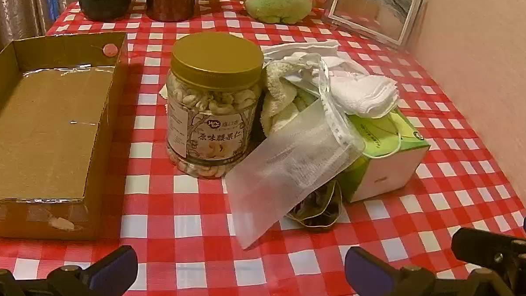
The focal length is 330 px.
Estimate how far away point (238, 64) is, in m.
0.300
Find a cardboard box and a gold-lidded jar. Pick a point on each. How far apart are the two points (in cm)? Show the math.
Cardboard box: at (17, 164), depth ≈ 34.3 cm
Gold-lidded jar: at (215, 75), depth ≈ 28.7 cm
Gap in the image plane ≈ 27.0 cm
Depth gap = 34.3 − 28.7 = 5.6 cm
Distance = √(gap in the image plane² + depth gap²) = √(27.0² + 5.6²) = 27.6 cm
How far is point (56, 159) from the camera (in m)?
0.358
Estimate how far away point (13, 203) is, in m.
0.236
